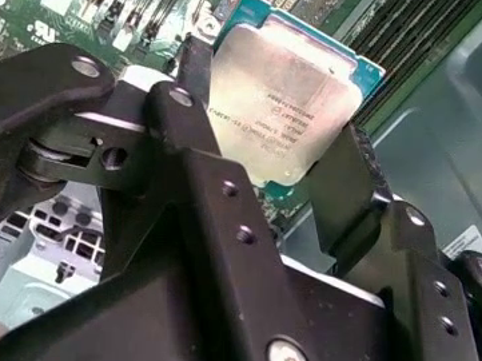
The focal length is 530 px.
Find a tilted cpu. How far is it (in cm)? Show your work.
Location: (297, 88)
Edge pixels: (211, 61), (337, 136)
Span in pixels = sqrt((337 - 211)^2 + (136 - 61)^2) = 147 px
True span: about 4.3 cm
Depth = focal length * true span / span in pixels = 530 * 4.3 / 147 = 15.5 cm
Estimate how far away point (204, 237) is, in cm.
7.8
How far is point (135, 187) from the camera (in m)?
0.113
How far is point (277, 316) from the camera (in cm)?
7.0
